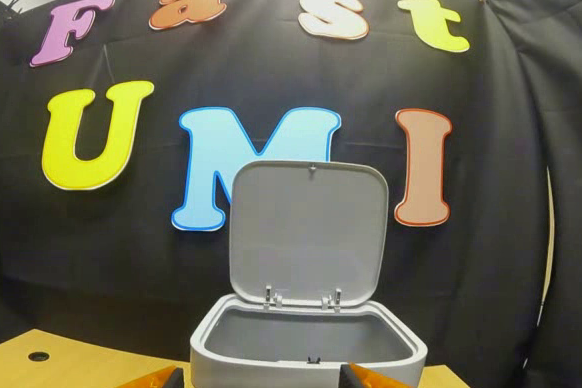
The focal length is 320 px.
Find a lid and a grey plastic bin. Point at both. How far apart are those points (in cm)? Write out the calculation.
Lid: pixel (310, 207), depth ≈ 37.2 cm
Grey plastic bin: pixel (301, 317), depth ≈ 39.8 cm
Offset across the image ≈ 15.8 cm
Depth offset = 39.8 - 37.2 = 2.6 cm
Distance = sqrt(offset across the image^2 + depth offset^2) = sqrt(15.8^2 + 2.6^2) = 16.0 cm
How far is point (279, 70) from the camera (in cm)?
61.9
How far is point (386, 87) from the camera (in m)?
0.612
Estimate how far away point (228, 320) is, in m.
0.384
